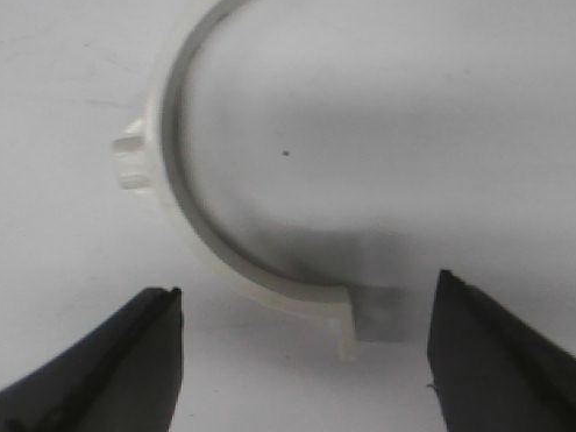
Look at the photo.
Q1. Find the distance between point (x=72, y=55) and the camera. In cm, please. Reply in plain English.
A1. 20.6 cm.

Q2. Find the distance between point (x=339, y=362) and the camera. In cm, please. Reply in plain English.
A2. 21.7 cm.

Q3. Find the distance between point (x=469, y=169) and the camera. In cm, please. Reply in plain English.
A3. 20.5 cm.

